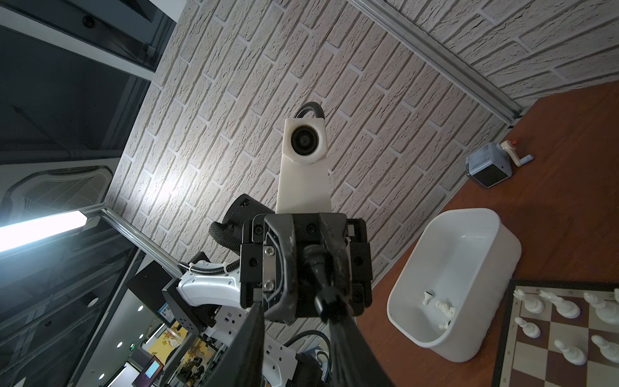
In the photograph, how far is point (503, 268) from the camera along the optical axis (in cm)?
32.6

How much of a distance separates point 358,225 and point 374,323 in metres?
0.500

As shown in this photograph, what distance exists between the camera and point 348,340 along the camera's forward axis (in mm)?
71

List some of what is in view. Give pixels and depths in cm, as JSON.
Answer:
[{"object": "white tub", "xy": [469, 234], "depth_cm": 44.2}]

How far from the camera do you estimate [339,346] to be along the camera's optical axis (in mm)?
72

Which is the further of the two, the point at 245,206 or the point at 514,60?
the point at 514,60

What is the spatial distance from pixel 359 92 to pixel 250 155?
382 millimetres

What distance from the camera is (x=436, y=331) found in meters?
0.393

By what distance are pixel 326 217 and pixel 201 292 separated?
0.312 metres

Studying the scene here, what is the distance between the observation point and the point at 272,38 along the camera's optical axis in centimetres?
64.7

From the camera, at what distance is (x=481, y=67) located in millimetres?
563

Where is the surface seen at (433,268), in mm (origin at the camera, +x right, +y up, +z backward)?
(294, -161, -464)

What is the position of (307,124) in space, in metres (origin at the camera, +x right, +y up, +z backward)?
(0.008, 0.047, -0.170)

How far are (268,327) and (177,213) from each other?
51.4cm

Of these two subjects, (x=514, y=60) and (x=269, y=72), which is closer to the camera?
(x=514, y=60)

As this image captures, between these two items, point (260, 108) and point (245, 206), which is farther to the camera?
point (260, 108)

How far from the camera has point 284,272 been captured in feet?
0.312

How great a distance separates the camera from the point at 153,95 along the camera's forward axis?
2.381 ft
